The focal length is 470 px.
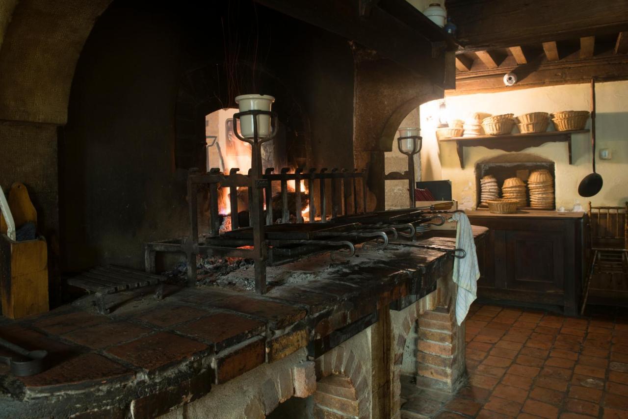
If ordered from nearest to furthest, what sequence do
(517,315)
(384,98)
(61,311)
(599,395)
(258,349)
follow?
(258,349) < (61,311) < (599,395) < (384,98) < (517,315)

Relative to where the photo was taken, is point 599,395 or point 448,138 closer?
point 599,395

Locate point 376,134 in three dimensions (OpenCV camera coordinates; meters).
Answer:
(0.61, -0.74, 4.67)

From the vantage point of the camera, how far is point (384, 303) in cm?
252

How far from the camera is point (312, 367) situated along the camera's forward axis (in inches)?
83.7

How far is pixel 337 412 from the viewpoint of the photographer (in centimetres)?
275

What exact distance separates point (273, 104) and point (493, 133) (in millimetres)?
3852

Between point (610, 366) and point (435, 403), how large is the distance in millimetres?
1763

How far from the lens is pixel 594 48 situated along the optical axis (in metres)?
5.67

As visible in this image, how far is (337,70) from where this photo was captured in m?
4.46

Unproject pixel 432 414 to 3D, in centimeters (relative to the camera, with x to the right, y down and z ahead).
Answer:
(86, 149, 345)

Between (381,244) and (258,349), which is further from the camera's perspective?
(381,244)

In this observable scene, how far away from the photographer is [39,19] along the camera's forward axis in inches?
73.5

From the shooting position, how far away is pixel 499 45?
4.35 m

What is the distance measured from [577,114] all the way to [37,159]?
5.90 metres

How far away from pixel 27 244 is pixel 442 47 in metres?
3.63

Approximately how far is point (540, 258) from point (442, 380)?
108 inches

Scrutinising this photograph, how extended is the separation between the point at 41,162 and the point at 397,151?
4.38 m

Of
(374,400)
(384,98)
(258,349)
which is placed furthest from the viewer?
(384,98)

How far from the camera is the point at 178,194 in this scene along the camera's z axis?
2910mm

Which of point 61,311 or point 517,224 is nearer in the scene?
point 61,311

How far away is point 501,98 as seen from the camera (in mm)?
6562

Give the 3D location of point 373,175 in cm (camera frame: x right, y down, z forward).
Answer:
(60, -34, 477)
